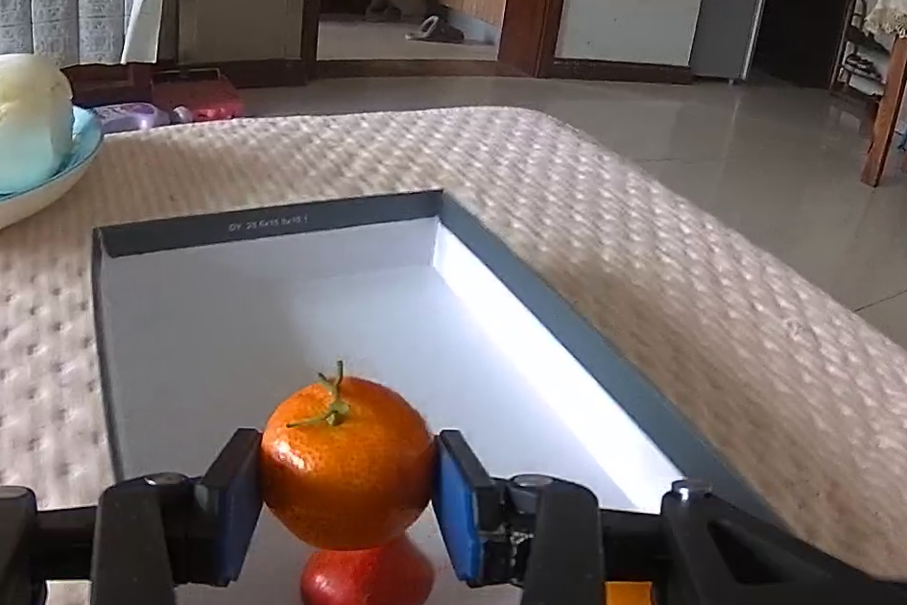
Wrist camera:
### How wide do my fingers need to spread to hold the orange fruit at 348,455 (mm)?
The true width of the orange fruit at 348,455 is 36 millimeters.

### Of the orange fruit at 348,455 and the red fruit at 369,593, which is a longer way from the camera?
Between the red fruit at 369,593 and the orange fruit at 348,455, the one that lies farther from the camera is the red fruit.

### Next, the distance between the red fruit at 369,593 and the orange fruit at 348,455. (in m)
A straight line from the red fruit at 369,593 to the orange fruit at 348,455 would be 0.063 meters long.

